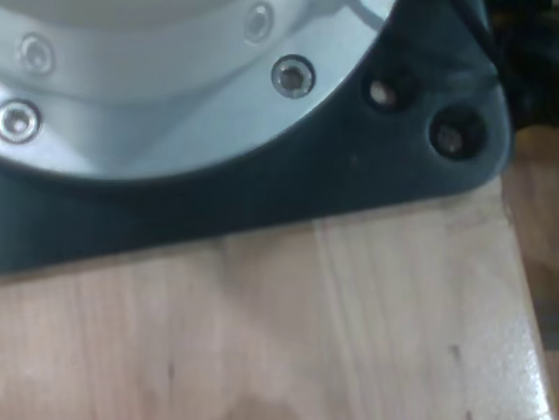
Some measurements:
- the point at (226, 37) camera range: 15 centimeters.
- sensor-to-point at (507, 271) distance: 19 centimeters.
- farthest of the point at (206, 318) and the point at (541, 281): The point at (541, 281).
